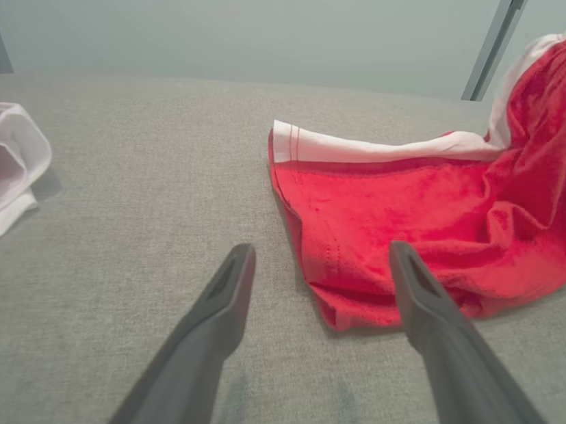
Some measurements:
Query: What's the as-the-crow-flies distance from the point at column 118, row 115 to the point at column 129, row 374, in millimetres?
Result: 230
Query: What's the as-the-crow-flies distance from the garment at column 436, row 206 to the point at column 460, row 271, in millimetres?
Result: 57
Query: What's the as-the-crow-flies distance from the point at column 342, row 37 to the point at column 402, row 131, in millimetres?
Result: 439
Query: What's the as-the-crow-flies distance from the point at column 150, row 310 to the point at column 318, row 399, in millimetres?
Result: 87
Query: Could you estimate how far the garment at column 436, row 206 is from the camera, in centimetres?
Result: 21.4
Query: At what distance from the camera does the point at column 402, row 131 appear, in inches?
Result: 12.7
